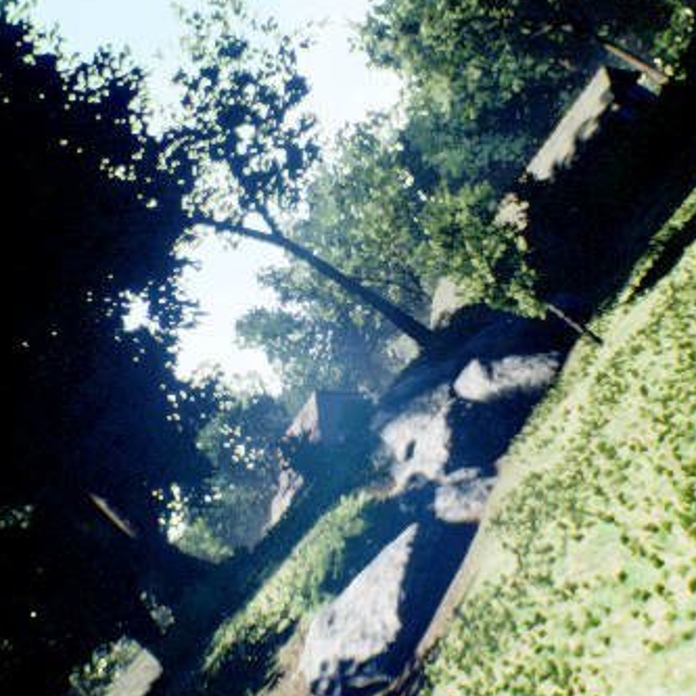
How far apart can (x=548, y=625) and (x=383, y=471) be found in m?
10.5

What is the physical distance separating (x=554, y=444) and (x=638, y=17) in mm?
79738

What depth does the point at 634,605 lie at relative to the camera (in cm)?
630

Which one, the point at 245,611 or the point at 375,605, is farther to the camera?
the point at 245,611

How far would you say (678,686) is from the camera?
197 inches

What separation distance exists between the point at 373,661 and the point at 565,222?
82.3 feet

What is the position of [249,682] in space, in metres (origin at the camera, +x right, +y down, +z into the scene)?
(-2.08, 6.88, 14.32)

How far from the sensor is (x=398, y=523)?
589 inches

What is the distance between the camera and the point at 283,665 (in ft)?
44.9

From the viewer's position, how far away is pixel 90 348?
30408 mm

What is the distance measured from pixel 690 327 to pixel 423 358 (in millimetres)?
12741

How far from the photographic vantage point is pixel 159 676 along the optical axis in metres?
46.6

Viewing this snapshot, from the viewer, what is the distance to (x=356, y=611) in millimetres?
12625

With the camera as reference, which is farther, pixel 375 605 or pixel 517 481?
pixel 517 481

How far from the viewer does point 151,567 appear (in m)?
28.4

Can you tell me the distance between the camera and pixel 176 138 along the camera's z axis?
1173 inches

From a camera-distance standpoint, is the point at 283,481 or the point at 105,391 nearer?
the point at 105,391

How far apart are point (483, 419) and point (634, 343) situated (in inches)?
189

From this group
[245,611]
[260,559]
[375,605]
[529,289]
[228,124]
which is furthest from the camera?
[228,124]

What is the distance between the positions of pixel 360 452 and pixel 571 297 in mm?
8614

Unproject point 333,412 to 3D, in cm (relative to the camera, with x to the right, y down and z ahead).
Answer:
(-183, 698, 7550)

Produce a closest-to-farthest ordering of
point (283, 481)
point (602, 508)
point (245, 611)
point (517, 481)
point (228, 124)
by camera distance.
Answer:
point (602, 508) < point (517, 481) < point (245, 611) < point (228, 124) < point (283, 481)

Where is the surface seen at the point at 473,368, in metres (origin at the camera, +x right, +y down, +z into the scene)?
(3.28, 0.49, 18.03)
